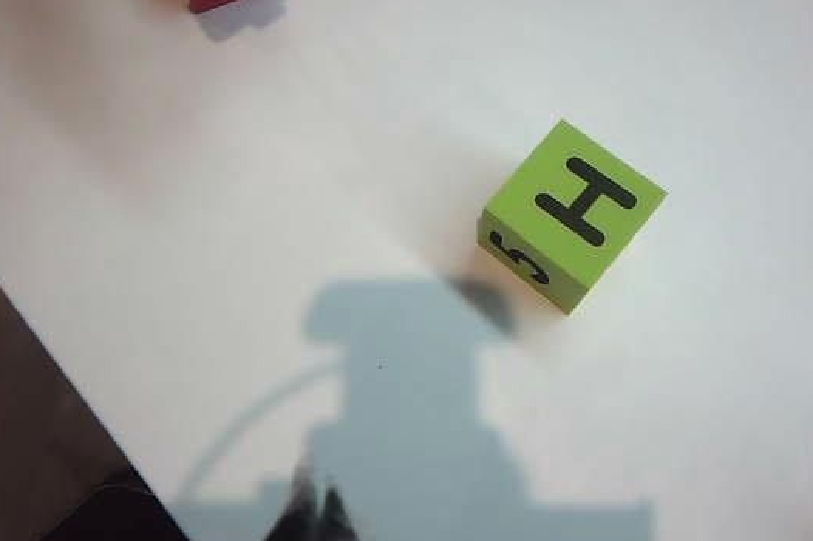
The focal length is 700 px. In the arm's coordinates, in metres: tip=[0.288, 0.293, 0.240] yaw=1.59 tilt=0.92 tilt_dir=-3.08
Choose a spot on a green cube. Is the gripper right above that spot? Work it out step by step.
Green cube: at (574, 215)
Going straight down, the gripper lands at: (395, 502)
Error right in the image ≈ 0.070 m
Error up in the image ≈ 0.106 m
Image right, in the arm's axes = (cos(yaw), sin(yaw)) = (cos(1.59), sin(1.59)) = (-0.019, 1.000)
Image up, in the arm's axes = (-sin(yaw), cos(yaw)) = (-1.000, -0.019)
Move = error right × image right + error up × image up = 0.070 × (-0.019, 1.000) + 0.106 × (-1.000, -0.019) = (-0.107, 0.068) m
Target = tip + move = (0.288, 0.293) + (-0.107, 0.068) = (0.181, 0.361) m
Distance to move = √((-0.107)² + 0.068²) = 0.127 m
Lined up (within 0.02 m)? 0.127 ≥ 0.02, so no
